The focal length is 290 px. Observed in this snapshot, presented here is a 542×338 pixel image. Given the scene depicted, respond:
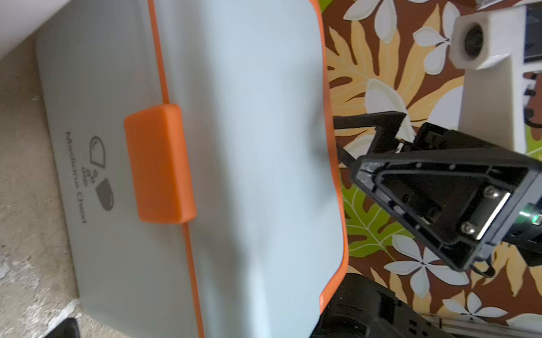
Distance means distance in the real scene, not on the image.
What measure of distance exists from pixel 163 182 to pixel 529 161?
0.18 meters

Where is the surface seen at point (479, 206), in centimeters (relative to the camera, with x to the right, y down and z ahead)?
(10.9, 1.9, 17.5)

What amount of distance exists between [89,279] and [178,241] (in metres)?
0.10

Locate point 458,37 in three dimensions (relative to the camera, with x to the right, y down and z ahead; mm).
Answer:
(126, -85, 225)

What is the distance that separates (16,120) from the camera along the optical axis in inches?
6.49

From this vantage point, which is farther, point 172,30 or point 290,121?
point 290,121

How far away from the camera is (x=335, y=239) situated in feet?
0.71

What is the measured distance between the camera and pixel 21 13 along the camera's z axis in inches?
3.85

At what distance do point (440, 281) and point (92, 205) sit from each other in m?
0.71

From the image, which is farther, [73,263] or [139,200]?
[73,263]

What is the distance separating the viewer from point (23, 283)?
161mm

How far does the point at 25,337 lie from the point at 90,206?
9.2 cm

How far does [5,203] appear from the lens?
0.511ft

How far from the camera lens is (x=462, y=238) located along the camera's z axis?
0.17 meters

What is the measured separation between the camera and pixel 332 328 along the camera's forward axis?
1.266 feet

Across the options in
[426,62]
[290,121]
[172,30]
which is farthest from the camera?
[426,62]

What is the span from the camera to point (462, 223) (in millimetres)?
179

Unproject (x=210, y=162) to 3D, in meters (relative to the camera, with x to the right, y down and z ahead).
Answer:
(-0.025, -0.002, 0.115)

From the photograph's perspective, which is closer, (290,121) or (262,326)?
(262,326)

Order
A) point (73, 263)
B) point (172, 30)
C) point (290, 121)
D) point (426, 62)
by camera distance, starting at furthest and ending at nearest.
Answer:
point (426, 62) > point (73, 263) > point (290, 121) > point (172, 30)

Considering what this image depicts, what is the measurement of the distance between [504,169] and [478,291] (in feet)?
1.96

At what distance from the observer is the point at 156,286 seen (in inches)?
5.51

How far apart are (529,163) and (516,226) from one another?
86mm
